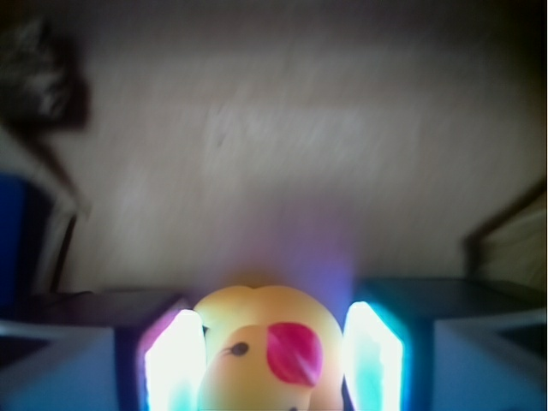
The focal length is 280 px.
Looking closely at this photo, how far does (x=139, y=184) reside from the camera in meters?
0.073

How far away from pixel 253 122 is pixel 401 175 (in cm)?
3.9

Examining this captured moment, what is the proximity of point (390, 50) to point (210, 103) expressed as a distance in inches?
1.84

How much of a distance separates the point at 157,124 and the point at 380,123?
5.6 centimetres

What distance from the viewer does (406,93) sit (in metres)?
0.067

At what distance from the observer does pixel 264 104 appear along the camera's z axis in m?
0.070

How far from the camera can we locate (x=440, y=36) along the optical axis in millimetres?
66

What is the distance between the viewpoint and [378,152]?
69mm

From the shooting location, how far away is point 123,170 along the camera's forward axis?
0.241 ft

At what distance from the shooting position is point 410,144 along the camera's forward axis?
0.068 meters

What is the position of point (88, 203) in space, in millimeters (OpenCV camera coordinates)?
(-46, -2, 75)

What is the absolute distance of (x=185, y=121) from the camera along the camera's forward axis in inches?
2.82

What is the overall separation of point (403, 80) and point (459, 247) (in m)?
0.044

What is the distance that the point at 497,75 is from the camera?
6.5 cm

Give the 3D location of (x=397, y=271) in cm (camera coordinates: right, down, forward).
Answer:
(3.4, 1.6, 7.0)

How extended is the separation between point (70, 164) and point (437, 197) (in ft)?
0.316

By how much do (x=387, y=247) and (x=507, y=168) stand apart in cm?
3.7

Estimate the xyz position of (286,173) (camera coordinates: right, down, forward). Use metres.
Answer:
(0.006, -0.009, 0.071)
